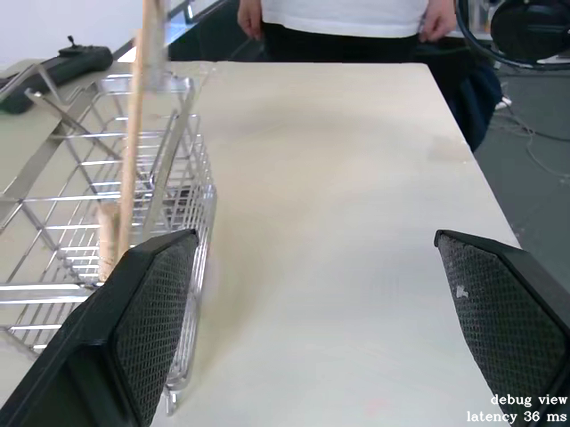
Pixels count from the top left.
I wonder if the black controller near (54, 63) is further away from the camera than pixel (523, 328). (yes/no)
yes
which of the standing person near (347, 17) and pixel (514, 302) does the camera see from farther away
the standing person near (347, 17)
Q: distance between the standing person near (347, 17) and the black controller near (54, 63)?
Looks like 542 millimeters.
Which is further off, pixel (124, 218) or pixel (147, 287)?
Pixel (124, 218).
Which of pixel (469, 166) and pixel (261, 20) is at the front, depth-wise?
Pixel (469, 166) is closest.
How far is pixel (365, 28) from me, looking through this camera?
Approximately 705 millimeters.
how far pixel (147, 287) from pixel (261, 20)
Estimated: 806 millimeters.
